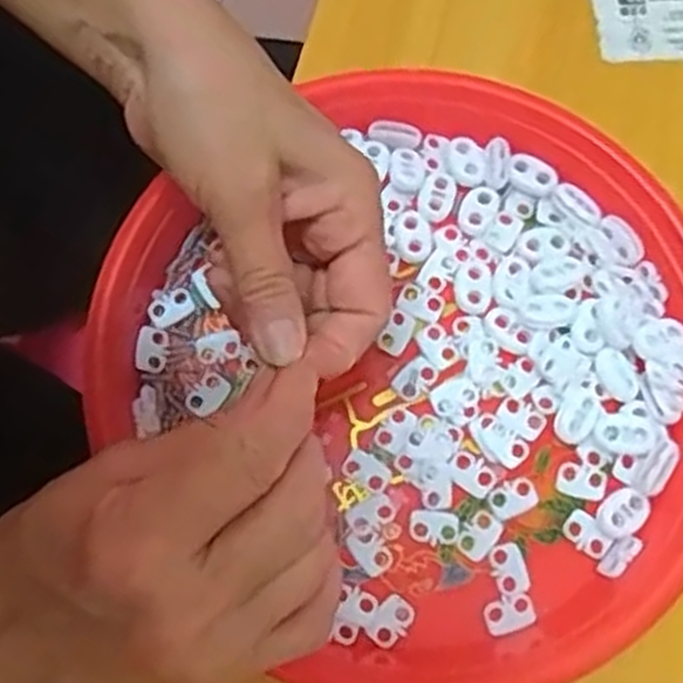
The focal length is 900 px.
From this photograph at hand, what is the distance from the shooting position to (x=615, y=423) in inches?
13.92

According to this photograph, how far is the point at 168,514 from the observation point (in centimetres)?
22.9

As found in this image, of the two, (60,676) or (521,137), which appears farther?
(521,137)

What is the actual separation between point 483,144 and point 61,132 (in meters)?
0.32

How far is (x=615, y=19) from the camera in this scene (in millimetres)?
418

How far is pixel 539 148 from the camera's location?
0.38 meters

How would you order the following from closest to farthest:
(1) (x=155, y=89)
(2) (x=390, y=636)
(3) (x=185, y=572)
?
1. (3) (x=185, y=572)
2. (1) (x=155, y=89)
3. (2) (x=390, y=636)

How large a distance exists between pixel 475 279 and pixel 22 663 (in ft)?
0.72

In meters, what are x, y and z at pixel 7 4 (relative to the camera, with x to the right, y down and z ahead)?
(-0.126, -0.127, 0.326)

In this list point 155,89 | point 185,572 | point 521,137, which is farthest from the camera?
point 521,137

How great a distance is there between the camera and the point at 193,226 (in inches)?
14.54

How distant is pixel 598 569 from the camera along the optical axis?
34.8 cm

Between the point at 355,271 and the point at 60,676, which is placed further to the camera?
the point at 355,271

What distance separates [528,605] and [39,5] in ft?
0.93

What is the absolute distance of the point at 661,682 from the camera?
0.34 meters

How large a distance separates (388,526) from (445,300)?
0.308 feet

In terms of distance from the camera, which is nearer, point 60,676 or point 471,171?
point 60,676

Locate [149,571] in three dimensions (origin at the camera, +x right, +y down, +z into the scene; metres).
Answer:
(-0.048, 0.057, 0.223)

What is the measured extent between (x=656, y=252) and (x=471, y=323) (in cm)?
7.8

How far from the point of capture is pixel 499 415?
1.171 feet

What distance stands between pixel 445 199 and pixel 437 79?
1.99 inches

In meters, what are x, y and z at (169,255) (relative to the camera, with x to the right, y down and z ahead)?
(-0.071, -0.035, 0.363)

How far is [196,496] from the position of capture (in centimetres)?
23.5
